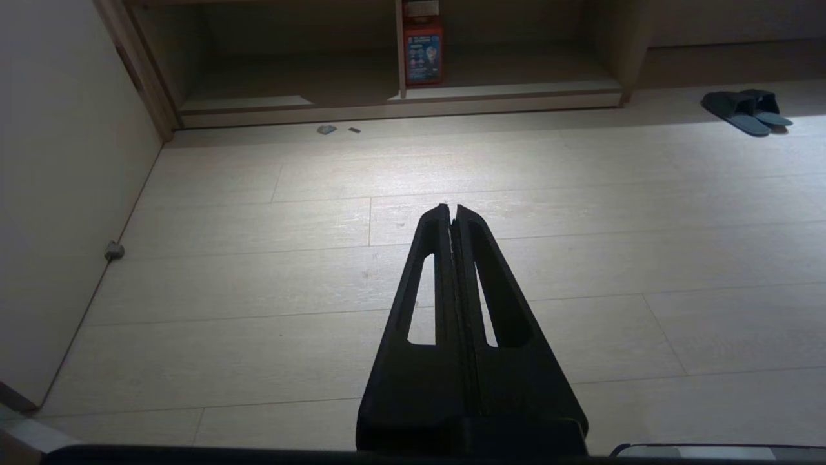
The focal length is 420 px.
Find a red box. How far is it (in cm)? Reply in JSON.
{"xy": [423, 28], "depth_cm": 143.5}
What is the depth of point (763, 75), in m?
1.69
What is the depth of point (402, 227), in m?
1.10
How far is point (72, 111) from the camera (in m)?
1.00
